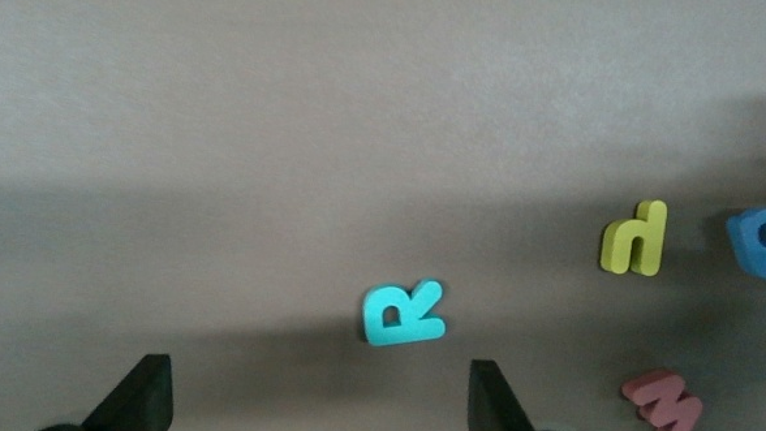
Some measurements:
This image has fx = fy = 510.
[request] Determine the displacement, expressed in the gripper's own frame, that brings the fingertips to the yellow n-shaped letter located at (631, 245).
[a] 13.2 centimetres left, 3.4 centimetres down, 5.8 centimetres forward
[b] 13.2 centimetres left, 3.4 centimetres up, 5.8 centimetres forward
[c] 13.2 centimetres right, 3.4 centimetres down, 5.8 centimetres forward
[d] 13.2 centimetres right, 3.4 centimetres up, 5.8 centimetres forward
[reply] [d]
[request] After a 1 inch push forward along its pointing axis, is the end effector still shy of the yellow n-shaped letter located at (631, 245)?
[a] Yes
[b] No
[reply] [a]
